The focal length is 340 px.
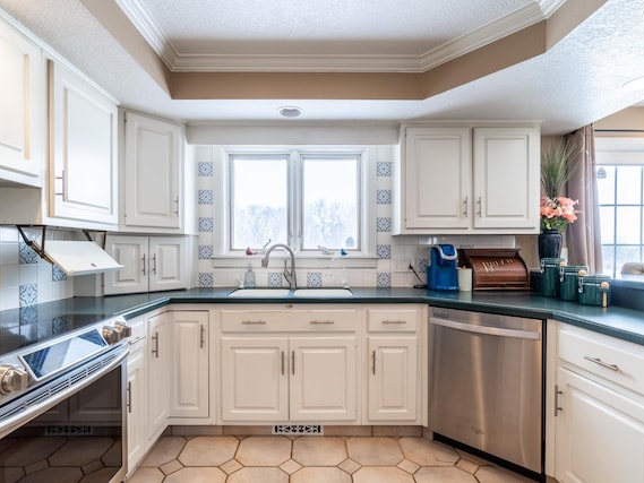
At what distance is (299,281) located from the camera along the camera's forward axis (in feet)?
8.64

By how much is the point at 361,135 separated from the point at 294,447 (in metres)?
2.10

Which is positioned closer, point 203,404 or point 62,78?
point 62,78

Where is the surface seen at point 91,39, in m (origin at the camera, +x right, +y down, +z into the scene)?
(-0.99, -0.87, 1.45)

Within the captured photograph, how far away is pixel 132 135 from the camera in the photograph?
2160mm

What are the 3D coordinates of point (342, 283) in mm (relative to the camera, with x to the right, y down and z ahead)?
(162, 329, 2633)

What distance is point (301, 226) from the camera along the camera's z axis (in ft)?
8.93

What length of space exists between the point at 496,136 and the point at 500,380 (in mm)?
1595

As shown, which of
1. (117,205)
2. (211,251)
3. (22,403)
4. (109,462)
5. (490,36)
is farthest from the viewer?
(211,251)

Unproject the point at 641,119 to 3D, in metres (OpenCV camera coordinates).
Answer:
(2.52, -0.97, 2.63)

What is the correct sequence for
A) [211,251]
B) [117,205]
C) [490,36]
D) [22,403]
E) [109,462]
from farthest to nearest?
1. [211,251]
2. [117,205]
3. [490,36]
4. [109,462]
5. [22,403]

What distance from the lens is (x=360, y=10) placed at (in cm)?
162

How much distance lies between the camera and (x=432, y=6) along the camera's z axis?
1.59m

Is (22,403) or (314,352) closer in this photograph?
(22,403)

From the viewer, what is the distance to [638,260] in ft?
8.71

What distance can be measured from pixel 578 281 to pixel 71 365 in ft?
8.04

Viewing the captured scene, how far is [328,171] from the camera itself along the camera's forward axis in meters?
2.76

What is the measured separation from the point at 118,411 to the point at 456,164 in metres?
2.40

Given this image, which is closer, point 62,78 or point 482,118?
point 62,78

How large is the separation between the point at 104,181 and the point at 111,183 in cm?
7

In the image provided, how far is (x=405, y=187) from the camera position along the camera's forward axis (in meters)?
2.34

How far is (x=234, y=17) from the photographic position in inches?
65.6

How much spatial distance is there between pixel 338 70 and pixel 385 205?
1.06 metres
